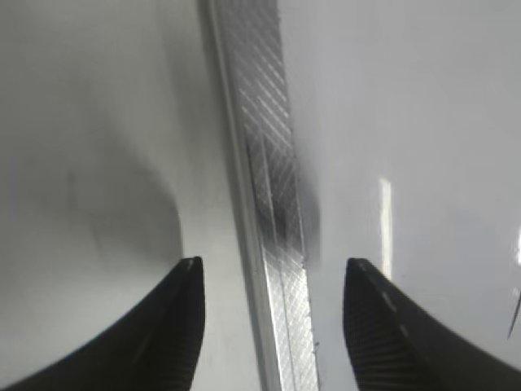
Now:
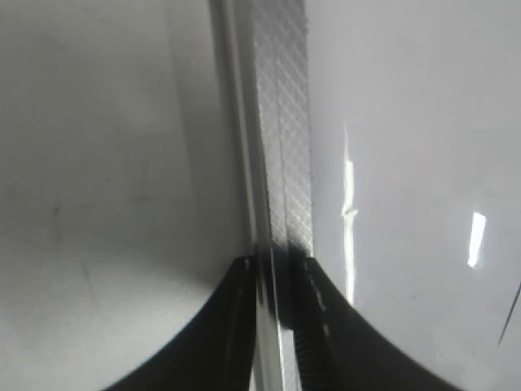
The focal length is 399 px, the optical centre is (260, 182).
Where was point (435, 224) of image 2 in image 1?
[429, 213]
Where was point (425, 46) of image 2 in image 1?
[408, 45]
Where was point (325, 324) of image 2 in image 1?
on the gripper
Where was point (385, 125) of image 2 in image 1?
[373, 116]
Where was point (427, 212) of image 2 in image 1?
[421, 200]
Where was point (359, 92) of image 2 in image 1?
[346, 86]
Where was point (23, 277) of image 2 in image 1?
[52, 243]
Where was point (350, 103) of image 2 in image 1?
[338, 97]
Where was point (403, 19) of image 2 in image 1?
[384, 21]
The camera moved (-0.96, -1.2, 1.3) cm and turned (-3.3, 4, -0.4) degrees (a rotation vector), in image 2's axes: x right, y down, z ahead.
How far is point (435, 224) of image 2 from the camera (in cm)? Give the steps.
Match in image 1: (429, 213)
Lens distortion: small
Without the rotation = (429, 213) rotated by (3.3, -4, 0.4) degrees = (396, 190)
Parallax in x = 396 - 435 = -39 px
Pixels from centre = 396 - 260 = 136 px
Depth = (focal length · move right - pixels from centre · move ahead) / parallax = (399 · (-0.96) - 136 · 1.3) / (-39) = (-383.04 - 176.8) / (-39) = -559.84 / (-39) = 14.4 cm
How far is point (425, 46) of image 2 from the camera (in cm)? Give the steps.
Match in image 1: (408, 45)
Lens distortion: small
Without the rotation = (408, 45) rotated by (3.3, -4, 0.4) degrees = (381, 23)
Parallax in x = 381 - 425 = -44 px
Pixels from centre = 381 - 260 = 121 px
Depth = (focal length · move right - pixels from centre · move ahead) / parallax = (399 · (-0.96) - 121 · 1.3) / (-44) = (-383.04 - 157.3) / (-44) = -540.34 / (-44) = 12.3 cm
